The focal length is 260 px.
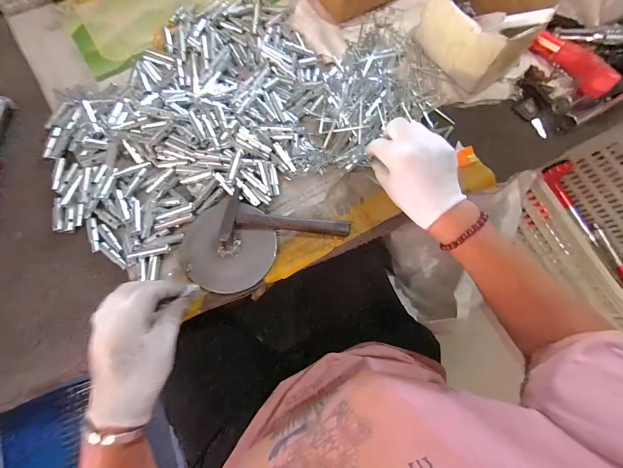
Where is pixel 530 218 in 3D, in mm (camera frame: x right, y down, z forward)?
(628, -45, 757)

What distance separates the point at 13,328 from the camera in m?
0.419

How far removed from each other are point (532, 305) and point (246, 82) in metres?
0.505

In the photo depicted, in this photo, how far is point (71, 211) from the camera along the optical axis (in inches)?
14.88

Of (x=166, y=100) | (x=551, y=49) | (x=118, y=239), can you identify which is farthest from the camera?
(x=551, y=49)

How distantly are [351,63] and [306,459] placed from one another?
541 mm

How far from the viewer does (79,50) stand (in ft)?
1.467

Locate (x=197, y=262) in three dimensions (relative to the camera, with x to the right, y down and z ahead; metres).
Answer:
(-0.156, 0.039, 0.360)

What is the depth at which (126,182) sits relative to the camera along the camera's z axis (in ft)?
1.257

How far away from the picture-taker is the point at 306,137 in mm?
413

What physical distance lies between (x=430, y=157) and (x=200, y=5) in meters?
0.497

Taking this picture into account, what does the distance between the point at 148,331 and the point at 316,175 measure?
0.294 meters

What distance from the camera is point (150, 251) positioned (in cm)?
35.9

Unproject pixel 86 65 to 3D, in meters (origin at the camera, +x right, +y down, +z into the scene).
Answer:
(-0.375, -0.280, 0.439)

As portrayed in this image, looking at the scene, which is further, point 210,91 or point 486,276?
point 210,91

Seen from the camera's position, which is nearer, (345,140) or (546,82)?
(345,140)

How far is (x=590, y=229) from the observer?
102.7 centimetres

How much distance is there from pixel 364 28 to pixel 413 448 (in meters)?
0.584

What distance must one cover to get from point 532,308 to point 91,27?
794 mm

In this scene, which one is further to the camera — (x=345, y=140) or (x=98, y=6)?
(x=98, y=6)

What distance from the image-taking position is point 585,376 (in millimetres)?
228

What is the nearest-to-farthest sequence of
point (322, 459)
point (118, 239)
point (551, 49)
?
point (322, 459) → point (118, 239) → point (551, 49)

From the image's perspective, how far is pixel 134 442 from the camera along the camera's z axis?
0.857 ft
